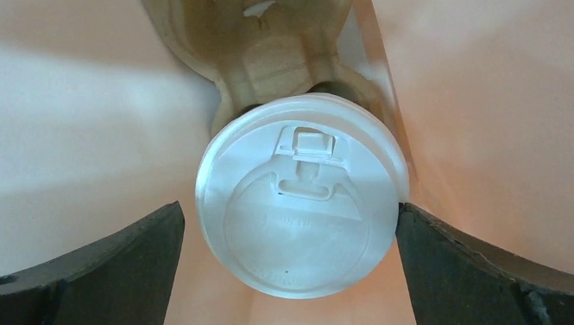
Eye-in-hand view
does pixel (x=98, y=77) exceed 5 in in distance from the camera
Yes
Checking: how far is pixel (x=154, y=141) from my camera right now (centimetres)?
24.8 cm
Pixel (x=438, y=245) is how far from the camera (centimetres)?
10.4 cm
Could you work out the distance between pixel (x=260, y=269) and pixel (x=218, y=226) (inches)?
1.1 in
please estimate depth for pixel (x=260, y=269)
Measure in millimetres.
164 mm
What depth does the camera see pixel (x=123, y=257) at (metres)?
0.096 m
